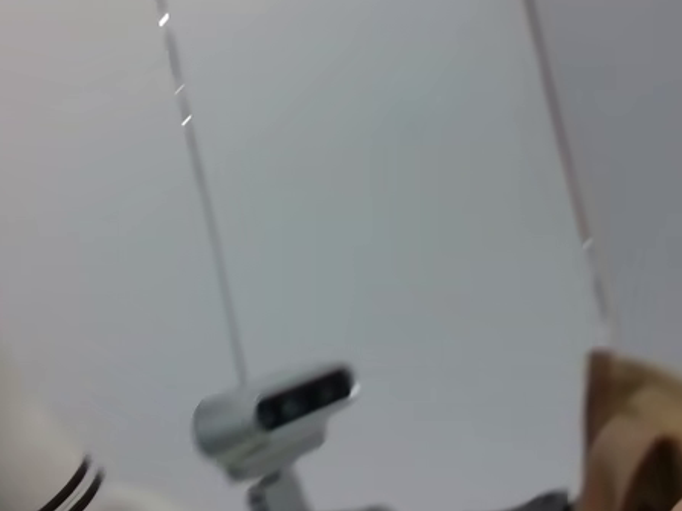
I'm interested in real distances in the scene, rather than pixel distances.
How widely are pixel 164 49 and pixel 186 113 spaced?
0.07 metres

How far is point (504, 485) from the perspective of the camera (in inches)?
39.67

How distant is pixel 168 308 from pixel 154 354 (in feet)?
0.15

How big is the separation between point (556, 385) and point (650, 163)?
27.0cm

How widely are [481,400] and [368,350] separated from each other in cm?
13.9

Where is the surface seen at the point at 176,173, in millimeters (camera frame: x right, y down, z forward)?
(-166, -83, 938)

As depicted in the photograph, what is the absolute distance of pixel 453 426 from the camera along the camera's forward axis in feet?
3.27

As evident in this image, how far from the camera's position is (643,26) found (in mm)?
870

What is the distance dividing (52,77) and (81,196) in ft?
0.39

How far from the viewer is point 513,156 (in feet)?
3.35

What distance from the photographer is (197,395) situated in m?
0.94

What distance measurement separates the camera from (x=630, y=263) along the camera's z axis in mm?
990

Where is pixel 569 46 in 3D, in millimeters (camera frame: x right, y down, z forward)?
(249, -228, 989)

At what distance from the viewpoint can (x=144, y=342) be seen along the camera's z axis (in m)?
0.93

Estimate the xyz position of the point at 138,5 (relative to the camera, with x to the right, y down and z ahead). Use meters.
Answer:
(-0.204, -0.253, 0.936)

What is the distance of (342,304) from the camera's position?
974 mm

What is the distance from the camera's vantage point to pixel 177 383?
0.93 m

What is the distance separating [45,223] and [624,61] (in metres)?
0.59
